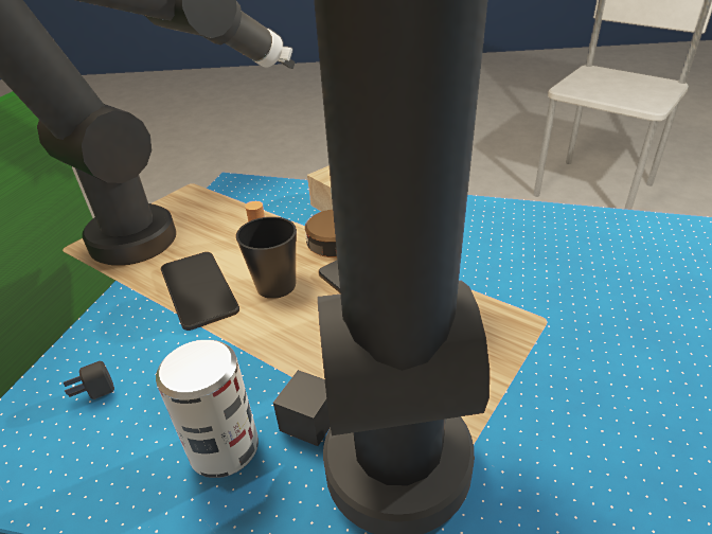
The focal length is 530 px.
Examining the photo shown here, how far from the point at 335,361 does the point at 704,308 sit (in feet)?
1.78

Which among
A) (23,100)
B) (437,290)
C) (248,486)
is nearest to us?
(437,290)

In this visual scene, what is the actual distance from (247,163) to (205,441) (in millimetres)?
2300

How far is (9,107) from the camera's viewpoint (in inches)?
38.02

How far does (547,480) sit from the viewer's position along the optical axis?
19.02 inches

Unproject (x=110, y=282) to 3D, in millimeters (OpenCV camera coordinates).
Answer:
(-556, 36, 1265)

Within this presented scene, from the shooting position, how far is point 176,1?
0.73 metres

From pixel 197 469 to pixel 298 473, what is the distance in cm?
9.2

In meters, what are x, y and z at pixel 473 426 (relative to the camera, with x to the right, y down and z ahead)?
(0.120, 0.163, 0.535)

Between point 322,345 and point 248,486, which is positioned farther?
point 248,486

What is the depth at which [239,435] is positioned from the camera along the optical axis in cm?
49.0

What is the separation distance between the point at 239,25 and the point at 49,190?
52.1 centimetres

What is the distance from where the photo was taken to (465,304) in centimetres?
37.9

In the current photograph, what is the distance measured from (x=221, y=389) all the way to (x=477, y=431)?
0.26 meters

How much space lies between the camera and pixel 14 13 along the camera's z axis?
0.59 meters

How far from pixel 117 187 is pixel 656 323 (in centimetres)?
72.4

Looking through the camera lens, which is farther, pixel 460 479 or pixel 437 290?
pixel 460 479

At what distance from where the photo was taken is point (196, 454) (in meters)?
0.49

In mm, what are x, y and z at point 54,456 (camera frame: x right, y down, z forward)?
(-292, 184, 544)

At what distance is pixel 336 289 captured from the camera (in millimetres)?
716

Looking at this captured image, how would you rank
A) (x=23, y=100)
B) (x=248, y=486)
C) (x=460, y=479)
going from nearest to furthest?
(x=460, y=479)
(x=248, y=486)
(x=23, y=100)

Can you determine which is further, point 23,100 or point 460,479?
point 23,100

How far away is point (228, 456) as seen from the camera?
0.49m
